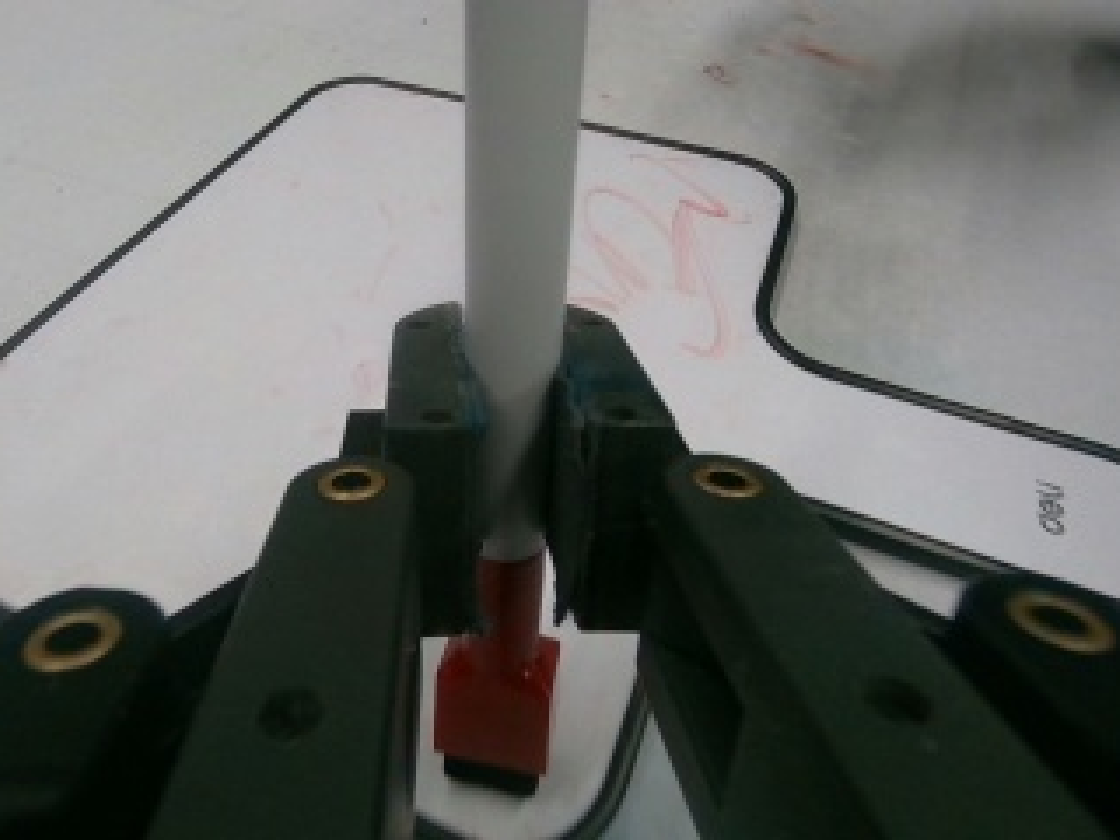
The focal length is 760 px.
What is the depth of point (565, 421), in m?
0.086
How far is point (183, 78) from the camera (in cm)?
27.5
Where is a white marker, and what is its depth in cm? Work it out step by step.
Position in the image: (512, 229)
Endpoints: (467, 280), (565, 280)
Span in pixels = 565 - 467 = 98 px
True span: about 1.1 cm
Distance from the camera = focal length * true span / span in pixels = 760 * 1.1 / 98 = 8.5 cm
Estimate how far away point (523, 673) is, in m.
0.097
